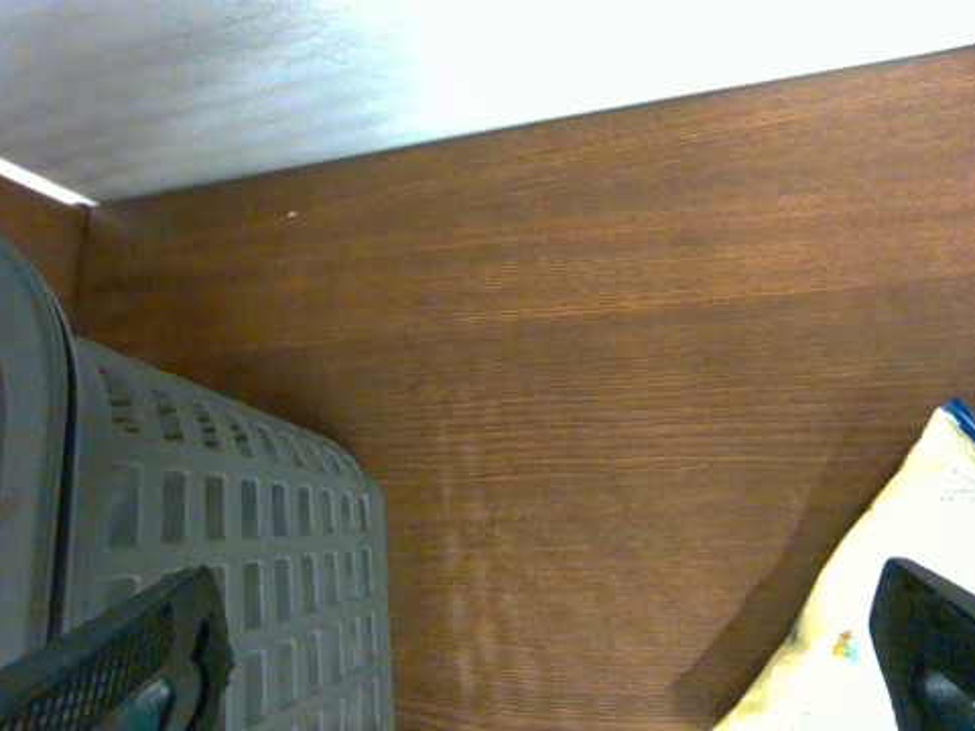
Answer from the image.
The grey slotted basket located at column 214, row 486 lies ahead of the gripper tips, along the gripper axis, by 16.1 cm.
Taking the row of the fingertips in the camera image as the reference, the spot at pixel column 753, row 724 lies below it.
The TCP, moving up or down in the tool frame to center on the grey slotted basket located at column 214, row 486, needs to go 9.9 cm down.
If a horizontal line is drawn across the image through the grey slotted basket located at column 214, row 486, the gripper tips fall below it.
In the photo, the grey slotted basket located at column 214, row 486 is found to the left of the gripper.
